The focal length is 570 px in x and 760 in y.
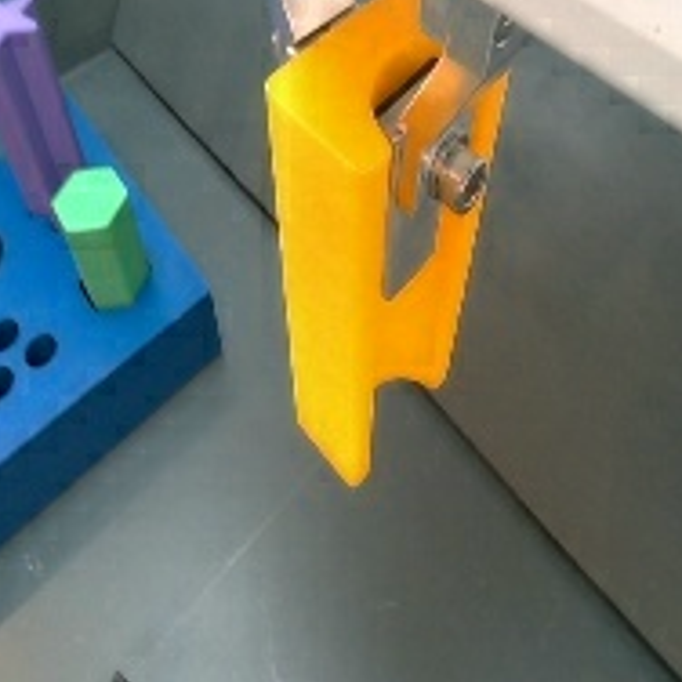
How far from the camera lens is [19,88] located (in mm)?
312

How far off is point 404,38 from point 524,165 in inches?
9.00

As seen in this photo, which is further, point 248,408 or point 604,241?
point 248,408

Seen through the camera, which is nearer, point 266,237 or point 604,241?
point 604,241

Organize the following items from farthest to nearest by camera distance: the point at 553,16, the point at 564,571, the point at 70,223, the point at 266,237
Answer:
the point at 266,237 → the point at 564,571 → the point at 70,223 → the point at 553,16

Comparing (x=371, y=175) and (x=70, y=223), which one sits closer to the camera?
(x=371, y=175)

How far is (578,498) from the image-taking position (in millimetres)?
319

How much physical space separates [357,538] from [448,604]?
58 mm

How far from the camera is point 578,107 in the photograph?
315mm

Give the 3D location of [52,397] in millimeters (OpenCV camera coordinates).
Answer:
(-161, 24, 313)

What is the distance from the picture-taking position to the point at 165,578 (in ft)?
1.05

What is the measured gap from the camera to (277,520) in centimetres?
33.7

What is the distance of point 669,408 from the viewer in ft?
0.96

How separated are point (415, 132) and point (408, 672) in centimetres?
24.7

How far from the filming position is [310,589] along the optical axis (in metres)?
0.32

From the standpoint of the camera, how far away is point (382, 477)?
1.151 ft

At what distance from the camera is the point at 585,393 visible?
0.32 m

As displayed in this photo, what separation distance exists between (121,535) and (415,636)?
175mm

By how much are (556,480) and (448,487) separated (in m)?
0.06

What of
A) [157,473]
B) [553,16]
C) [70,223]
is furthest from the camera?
[157,473]

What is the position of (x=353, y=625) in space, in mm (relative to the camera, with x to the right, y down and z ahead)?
(7, 117, 311)

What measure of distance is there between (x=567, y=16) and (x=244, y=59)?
416mm

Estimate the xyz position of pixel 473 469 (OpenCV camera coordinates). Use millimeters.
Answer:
(83, 60, 354)
